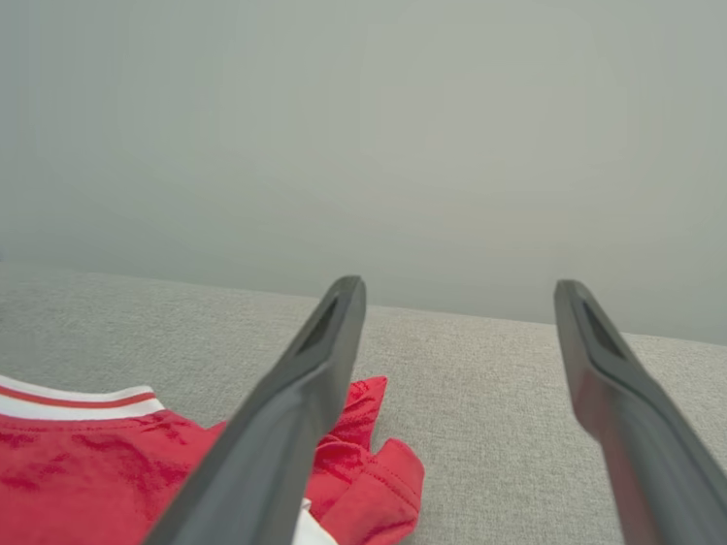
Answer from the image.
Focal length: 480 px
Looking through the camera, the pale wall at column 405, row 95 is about 54 centimetres away.
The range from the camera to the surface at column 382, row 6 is 50 centimetres.
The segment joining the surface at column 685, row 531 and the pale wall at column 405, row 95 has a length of 54 centimetres.
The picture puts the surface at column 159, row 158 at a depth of 66 centimetres.
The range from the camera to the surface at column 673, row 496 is 6 centimetres.
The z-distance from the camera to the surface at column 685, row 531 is 5 centimetres.
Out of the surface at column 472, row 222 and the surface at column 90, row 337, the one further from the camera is the surface at column 472, row 222.
